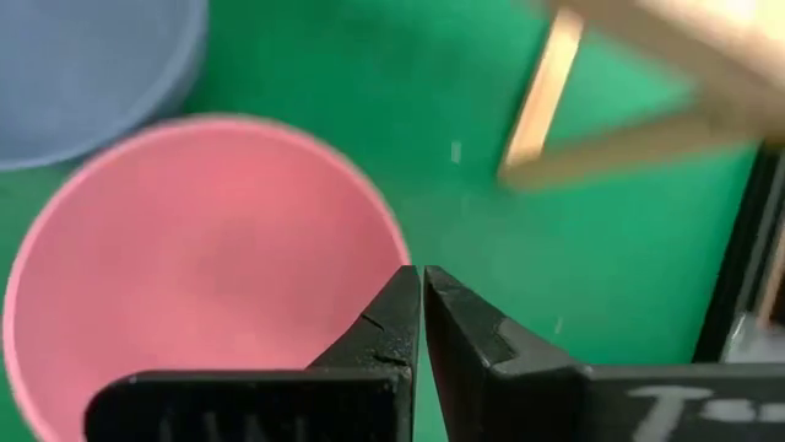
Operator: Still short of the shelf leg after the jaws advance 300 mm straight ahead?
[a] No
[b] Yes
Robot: a
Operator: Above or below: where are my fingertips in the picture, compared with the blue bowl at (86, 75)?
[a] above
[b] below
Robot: b
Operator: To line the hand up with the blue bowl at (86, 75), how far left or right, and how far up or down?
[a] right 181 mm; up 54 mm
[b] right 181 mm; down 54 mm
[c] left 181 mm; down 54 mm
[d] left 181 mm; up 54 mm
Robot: d
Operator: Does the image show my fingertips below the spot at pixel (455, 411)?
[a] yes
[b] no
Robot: b
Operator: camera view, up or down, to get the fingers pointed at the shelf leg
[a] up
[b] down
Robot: a
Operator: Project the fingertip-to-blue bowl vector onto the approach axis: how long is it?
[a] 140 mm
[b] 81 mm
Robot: a
